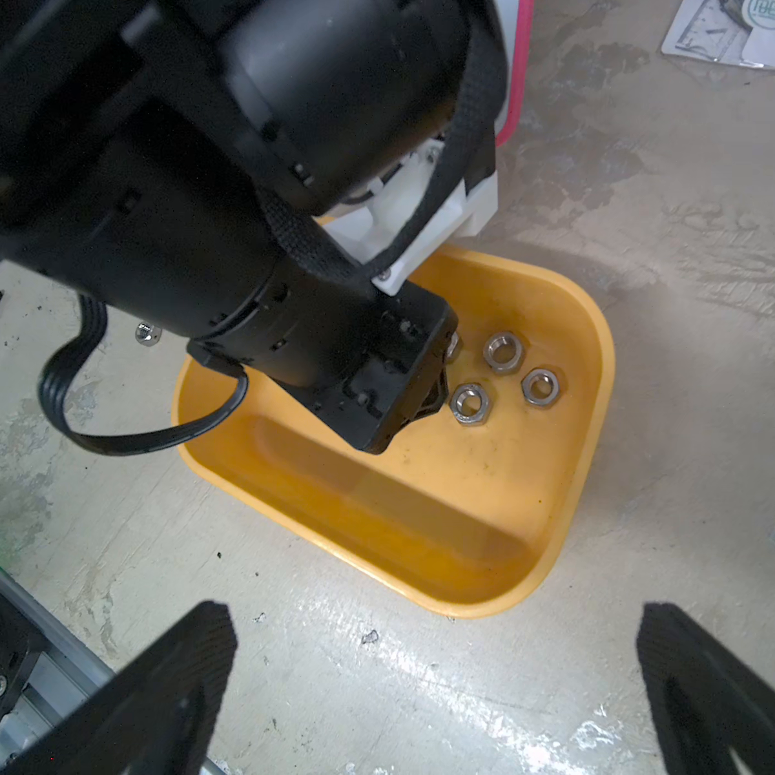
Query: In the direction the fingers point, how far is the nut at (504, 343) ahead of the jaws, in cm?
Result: 20.4 cm
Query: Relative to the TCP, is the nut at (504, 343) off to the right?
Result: yes
